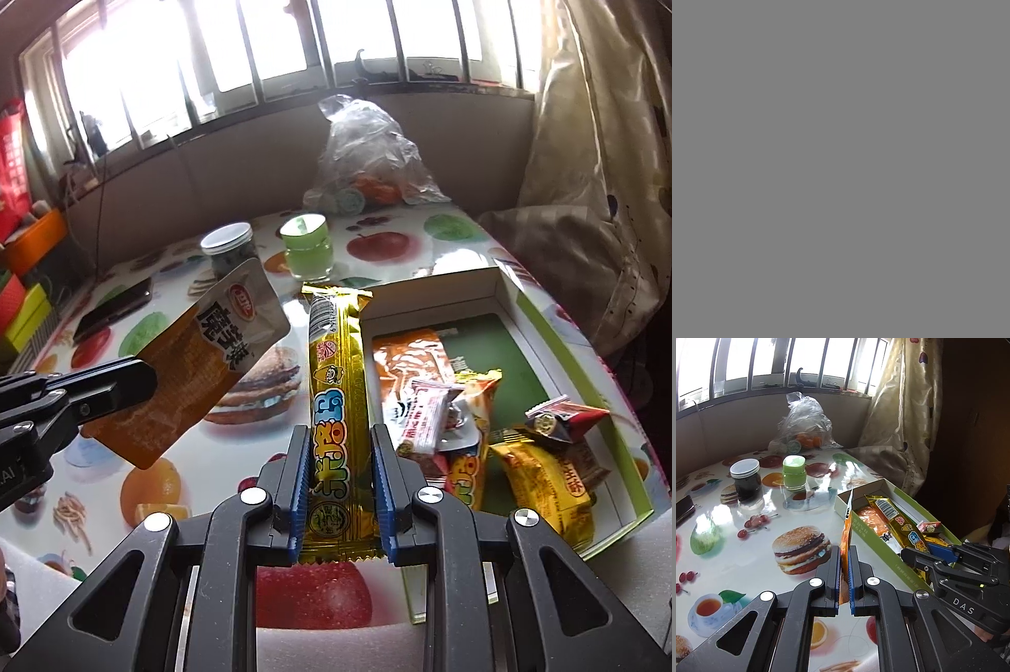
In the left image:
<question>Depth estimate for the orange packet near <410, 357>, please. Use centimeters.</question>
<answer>Depth: 23.2 cm.</answer>
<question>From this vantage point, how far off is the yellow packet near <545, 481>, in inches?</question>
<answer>The yellow packet near <545, 481> sits about 4.7 in away.</answer>
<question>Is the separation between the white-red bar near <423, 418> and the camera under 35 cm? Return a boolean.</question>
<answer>true</answer>
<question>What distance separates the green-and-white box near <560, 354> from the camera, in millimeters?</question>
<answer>Roughly 190 mm.</answer>
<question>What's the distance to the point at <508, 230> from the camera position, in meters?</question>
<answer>That's 0.552 m.</answer>
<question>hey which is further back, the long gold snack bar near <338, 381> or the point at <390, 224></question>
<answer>That would be the point at <390, 224>.</answer>
